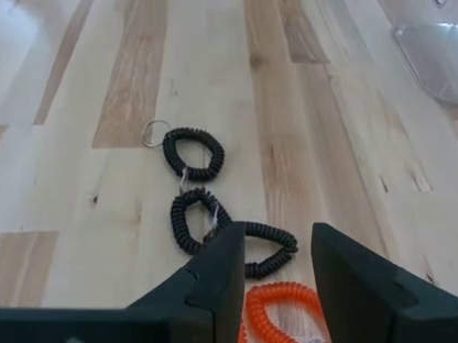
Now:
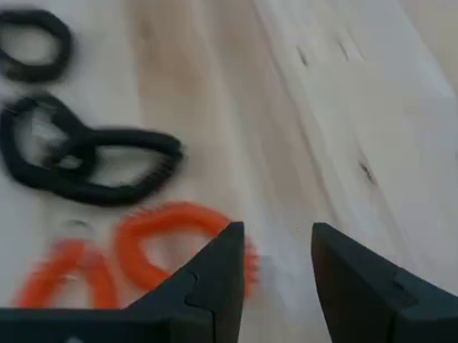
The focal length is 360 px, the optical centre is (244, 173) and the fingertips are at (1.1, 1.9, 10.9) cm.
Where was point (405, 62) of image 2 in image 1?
out of view
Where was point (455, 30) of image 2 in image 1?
out of view
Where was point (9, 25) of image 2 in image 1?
[180, 139]
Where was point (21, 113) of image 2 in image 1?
[189, 203]
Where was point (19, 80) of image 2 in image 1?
[186, 179]
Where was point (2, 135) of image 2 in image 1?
[174, 216]
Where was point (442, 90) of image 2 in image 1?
out of view
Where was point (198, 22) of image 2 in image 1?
[308, 149]
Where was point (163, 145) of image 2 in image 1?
[281, 238]
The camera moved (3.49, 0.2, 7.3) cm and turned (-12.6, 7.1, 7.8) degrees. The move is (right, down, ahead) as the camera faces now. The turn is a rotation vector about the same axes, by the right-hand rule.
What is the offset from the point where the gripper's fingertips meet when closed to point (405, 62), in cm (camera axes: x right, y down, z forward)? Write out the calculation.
Match in image 1: out of view, so can't triangulate
Depth ≈ 20.9 cm
Right of the camera ≈ 9.5 cm
Down from the camera ≈ -6.6 cm
From the fingertips = (right, down, depth) - fingertips = (9.5, -6.6, 20.9) - (1.1, 1.9, 10.9) = (8.4, -8.5, 10.0) cm
Would closing now pinch that exact spot? no
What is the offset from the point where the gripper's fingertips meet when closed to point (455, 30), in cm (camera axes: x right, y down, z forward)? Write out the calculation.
Match in image 1: out of view, so can't triangulate
Depth ≈ 22.5 cm
Right of the camera ≈ 13.4 cm
Down from the camera ≈ -9.1 cm
From the fingertips = (right, down, depth) - fingertips = (13.4, -9.1, 22.5) - (1.1, 1.9, 10.9) = (12.3, -11.0, 11.6) cm
Would closing now pinch that exact spot? no
